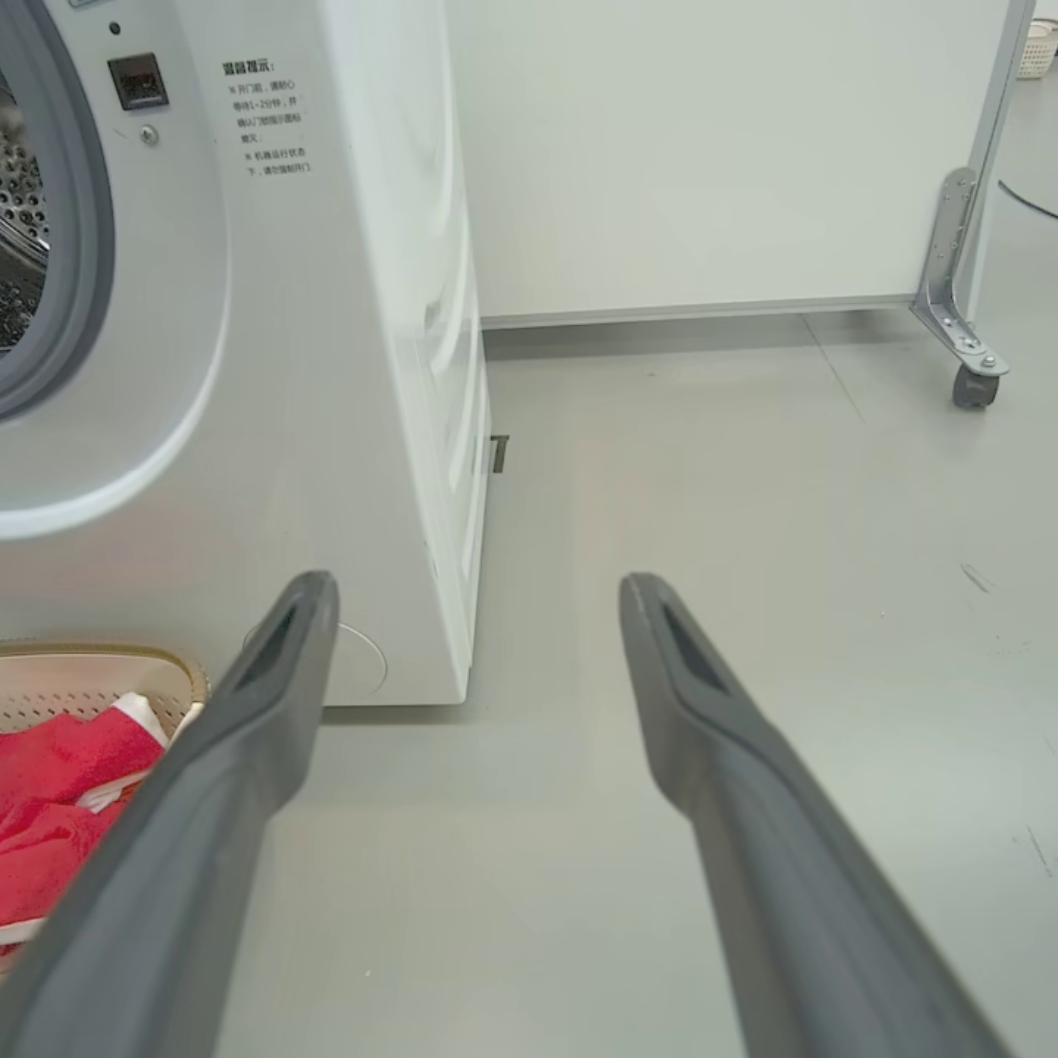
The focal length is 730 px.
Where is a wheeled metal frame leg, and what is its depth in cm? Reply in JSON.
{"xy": [936, 303], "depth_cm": 92.1}
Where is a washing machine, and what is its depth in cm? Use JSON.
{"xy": [55, 413], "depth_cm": 43.8}
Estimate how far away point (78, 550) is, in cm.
48.6
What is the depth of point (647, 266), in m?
0.936
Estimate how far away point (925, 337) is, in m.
1.007
